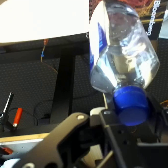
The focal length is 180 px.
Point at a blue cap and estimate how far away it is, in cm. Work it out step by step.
Pixel: (131, 105)
Edges: (127, 86), (136, 125)
Apparent span = √((136 - 127)² + (125 - 86)²) = 40 px
Real span ≈ 3.6 cm
Distance from the camera = focal length × real span / apparent span = 180 × 3.6 / 40 = 16.2 cm
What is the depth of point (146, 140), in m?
2.191
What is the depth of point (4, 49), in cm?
118.2
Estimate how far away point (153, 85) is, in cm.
153.4
